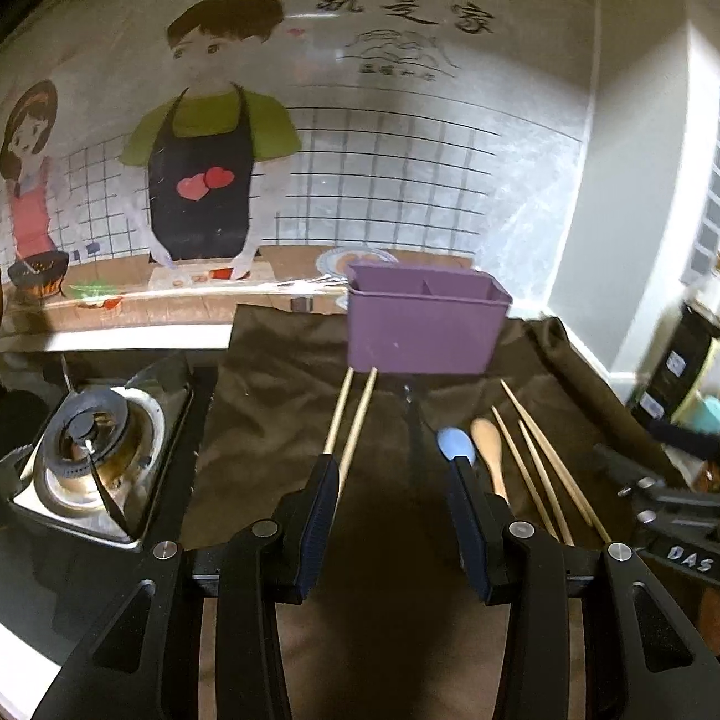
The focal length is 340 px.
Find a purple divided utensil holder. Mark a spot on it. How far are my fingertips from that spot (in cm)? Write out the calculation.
Where the fingertips would meet: pixel (390, 463), depth ≈ 13.1 cm
Purple divided utensil holder: pixel (412, 318), depth ≈ 36.4 cm
Forward = object depth − fingertip depth = 36.4 − 13.1 = 23.3 cm
Right of the fingertips ≈ 2.3 cm
Down from the fingertips ≈ -9.5 cm
Distance = √(forward² + right² + down²) = √(23.3² + 2.3² + (-9.5)²) = 25.3 cm
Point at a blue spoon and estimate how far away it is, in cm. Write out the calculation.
Pixel: (455, 443)
Edge pixels: (437, 441), (474, 447)
Span in the image = √((474 − 437)² + (447 − 441)²) = 37 px
Physical span ≈ 3.6 cm
Distance = focal length × physical span / span in the image = 340 × 3.6 / 37 = 33.1 cm
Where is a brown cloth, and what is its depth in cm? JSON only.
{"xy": [394, 636], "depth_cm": 17.8}
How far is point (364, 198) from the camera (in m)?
0.407
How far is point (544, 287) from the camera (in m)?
0.518
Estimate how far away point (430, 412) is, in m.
0.357
